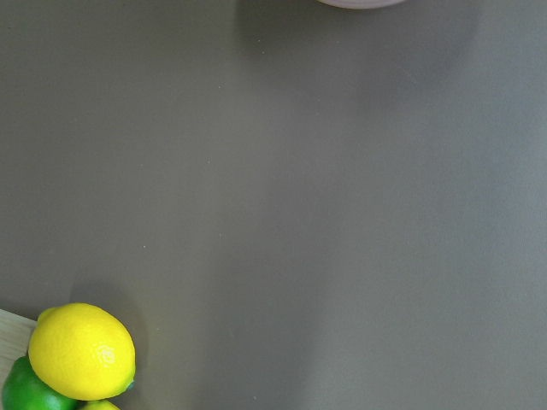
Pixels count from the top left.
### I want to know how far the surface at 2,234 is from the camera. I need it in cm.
That's 38.8cm.

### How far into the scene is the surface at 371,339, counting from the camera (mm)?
Roughly 320mm.

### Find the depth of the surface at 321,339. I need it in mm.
Somewhere near 327mm.

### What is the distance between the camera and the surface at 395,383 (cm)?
Its depth is about 31.5cm.

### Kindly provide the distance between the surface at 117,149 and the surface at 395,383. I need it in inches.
That's roughly 12.5in.

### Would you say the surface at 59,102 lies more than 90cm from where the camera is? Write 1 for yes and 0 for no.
0

